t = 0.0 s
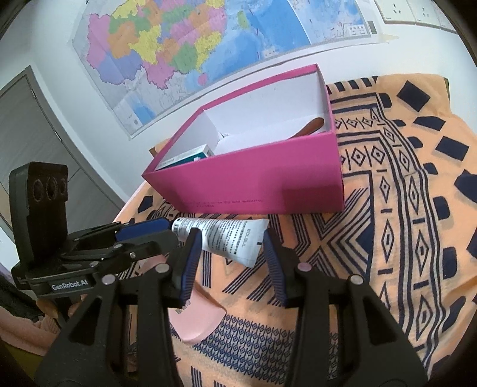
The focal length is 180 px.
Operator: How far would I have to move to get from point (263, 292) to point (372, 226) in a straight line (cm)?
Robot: 13
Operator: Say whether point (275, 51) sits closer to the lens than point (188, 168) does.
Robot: no
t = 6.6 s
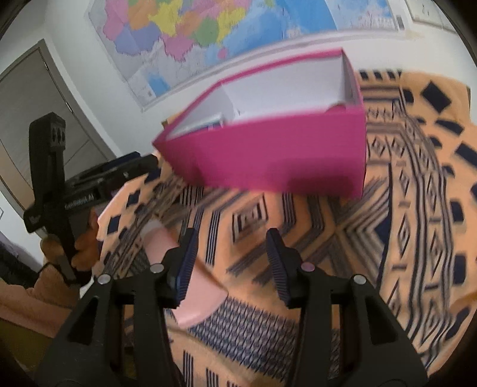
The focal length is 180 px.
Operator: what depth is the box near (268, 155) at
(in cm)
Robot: 18
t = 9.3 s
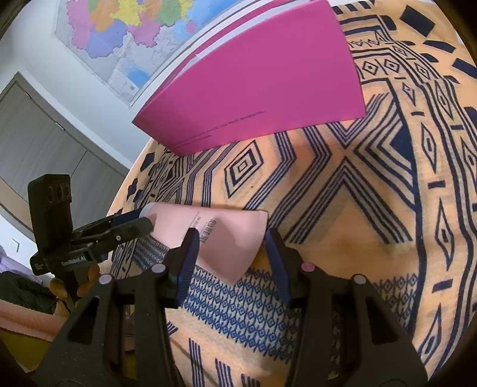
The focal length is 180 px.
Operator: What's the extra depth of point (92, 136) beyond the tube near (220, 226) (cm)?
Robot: 95
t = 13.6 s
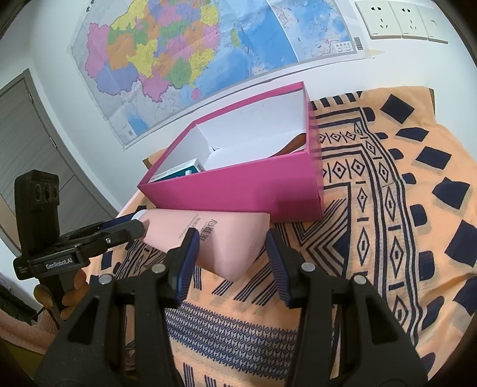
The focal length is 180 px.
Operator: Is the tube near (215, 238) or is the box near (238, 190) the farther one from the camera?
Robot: box
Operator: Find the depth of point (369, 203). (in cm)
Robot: 18
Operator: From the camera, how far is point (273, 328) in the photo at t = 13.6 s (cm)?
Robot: 13
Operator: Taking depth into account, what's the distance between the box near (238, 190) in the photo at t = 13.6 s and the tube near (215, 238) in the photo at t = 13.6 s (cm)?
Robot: 9
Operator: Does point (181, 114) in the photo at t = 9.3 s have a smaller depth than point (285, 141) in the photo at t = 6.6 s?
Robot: no
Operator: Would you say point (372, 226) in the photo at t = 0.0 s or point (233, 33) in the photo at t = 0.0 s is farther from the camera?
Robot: point (233, 33) in the photo at t = 0.0 s
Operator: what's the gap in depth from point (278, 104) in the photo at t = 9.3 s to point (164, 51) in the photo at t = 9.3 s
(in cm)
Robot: 24
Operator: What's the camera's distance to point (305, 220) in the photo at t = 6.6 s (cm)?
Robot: 18
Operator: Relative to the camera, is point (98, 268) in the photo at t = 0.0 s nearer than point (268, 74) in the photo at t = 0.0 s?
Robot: yes
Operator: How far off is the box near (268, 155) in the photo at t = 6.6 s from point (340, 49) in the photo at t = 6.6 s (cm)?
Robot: 25
